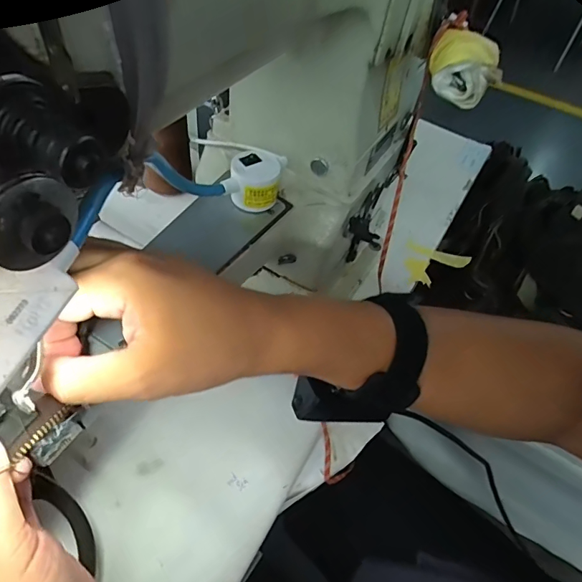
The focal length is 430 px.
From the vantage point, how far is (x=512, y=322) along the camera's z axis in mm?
300

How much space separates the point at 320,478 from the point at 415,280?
25.9cm

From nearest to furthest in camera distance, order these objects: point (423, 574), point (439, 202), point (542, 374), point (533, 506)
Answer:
point (542, 374) → point (423, 574) → point (439, 202) → point (533, 506)

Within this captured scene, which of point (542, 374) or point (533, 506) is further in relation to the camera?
point (533, 506)

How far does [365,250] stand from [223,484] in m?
0.302

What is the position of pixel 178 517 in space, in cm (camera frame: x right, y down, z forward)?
(-8.5, 17.1, 32.7)

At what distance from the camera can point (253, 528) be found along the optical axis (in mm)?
326

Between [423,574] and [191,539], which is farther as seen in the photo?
[423,574]

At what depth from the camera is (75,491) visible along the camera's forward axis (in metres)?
0.325

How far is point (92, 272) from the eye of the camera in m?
0.208

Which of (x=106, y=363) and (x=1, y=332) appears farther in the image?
(x=106, y=363)

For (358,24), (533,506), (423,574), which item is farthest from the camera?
(533,506)

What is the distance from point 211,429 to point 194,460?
0.088 feet

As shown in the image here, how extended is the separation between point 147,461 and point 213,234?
0.190 m

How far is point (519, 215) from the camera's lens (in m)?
0.604

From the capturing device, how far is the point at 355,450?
40.5 cm

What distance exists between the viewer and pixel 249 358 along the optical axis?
8.72 inches

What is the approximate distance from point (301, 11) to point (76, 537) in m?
0.341

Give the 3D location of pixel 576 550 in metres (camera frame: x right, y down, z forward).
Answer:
(0.497, 0.452, 0.755)

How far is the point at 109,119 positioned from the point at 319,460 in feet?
1.079

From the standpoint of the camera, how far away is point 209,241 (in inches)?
12.19

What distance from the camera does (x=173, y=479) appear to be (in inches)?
13.44

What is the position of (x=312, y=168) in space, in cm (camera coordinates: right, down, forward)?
(1.7, -9.7, 34.4)
